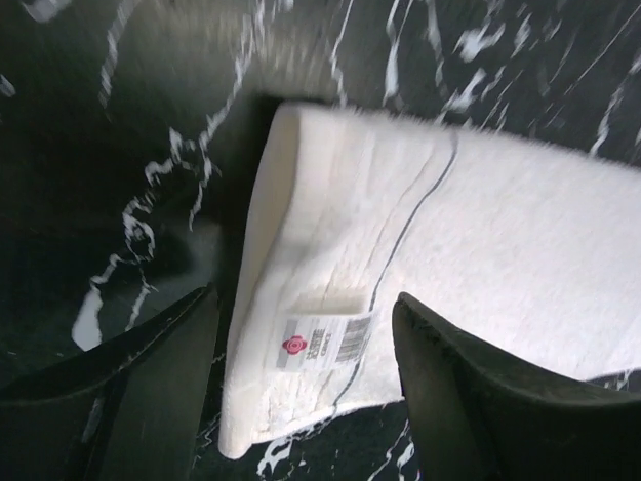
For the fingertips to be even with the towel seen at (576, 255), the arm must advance 7.9 cm.
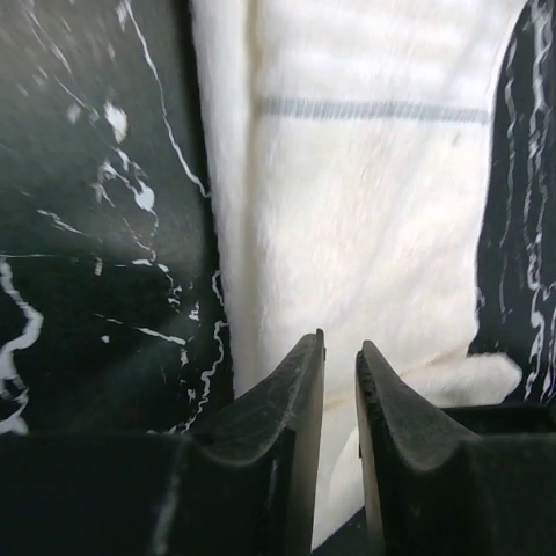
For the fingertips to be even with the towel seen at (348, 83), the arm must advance 8.5 cm.
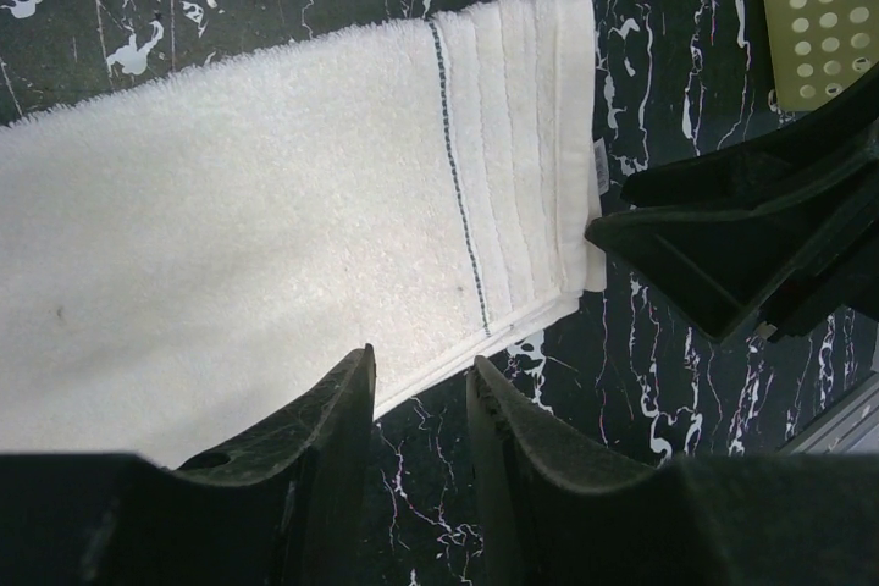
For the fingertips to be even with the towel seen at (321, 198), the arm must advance 8.3 cm.
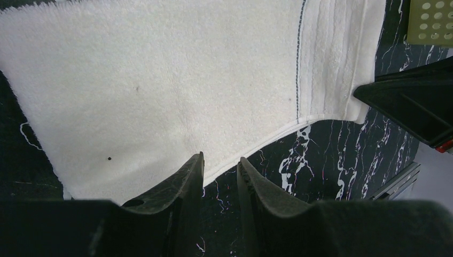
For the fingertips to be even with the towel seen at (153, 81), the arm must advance 4.8 cm.
